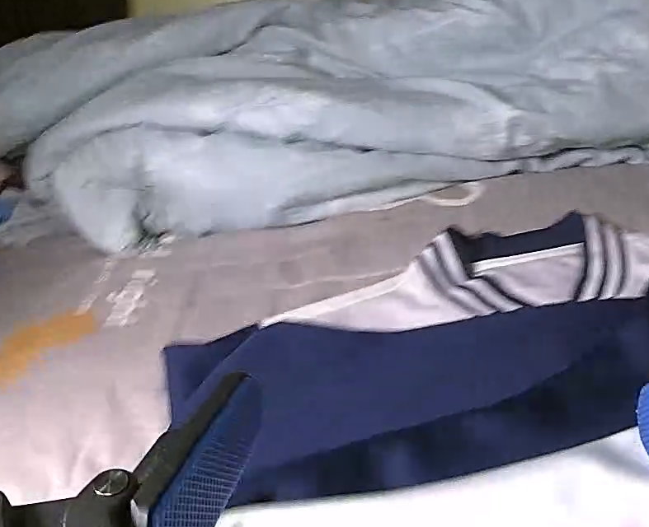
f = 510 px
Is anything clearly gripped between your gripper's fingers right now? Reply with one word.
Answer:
No
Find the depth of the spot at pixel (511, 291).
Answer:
14.2 in
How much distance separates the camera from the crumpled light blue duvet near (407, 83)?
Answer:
22.0 in
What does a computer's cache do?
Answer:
It keeps frequently used data close at hand so it can be accessed more quickly.
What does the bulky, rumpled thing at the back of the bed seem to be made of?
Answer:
It seems to be made of soft, padded fabric.
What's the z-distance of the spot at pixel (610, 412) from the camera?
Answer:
8.5 in
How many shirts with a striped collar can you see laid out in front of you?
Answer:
Just one
